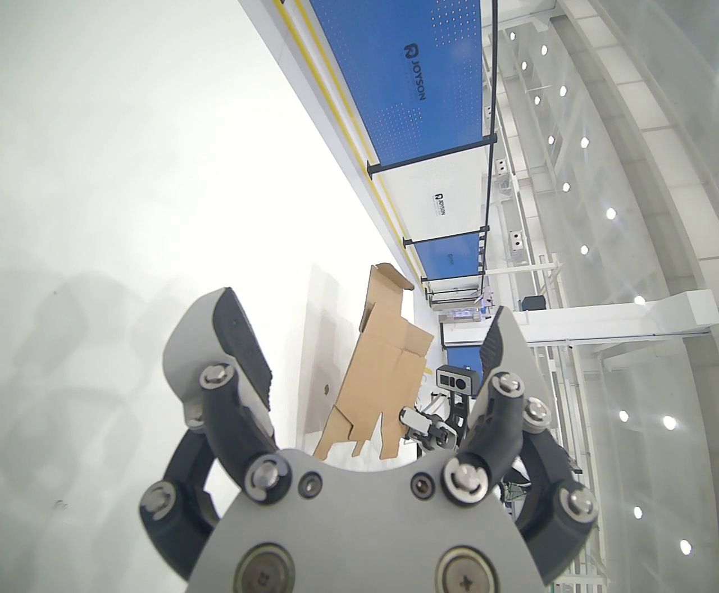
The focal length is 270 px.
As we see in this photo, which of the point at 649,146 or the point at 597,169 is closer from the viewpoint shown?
the point at 649,146

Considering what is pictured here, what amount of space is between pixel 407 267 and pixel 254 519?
13.020ft

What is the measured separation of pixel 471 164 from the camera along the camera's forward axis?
2447 millimetres

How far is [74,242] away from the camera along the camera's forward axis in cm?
12.8

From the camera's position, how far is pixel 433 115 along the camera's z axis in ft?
6.58

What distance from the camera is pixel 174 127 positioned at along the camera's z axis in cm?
18.4

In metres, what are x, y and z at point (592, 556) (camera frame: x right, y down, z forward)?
(4.142, 4.784, 4.292)

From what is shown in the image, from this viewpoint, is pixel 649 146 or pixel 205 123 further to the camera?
pixel 649 146

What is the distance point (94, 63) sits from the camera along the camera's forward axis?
0.14 m

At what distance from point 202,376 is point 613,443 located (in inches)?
276.50

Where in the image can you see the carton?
(379, 359)

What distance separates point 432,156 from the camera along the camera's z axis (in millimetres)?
2377

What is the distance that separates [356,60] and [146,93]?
2.08 m

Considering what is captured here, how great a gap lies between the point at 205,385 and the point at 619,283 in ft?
20.90

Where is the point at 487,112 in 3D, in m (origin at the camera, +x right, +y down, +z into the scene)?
(1.025, -1.562, 2.208)

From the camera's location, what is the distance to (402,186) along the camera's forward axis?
275.9 cm

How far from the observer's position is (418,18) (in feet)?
4.73

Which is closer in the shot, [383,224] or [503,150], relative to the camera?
[383,224]
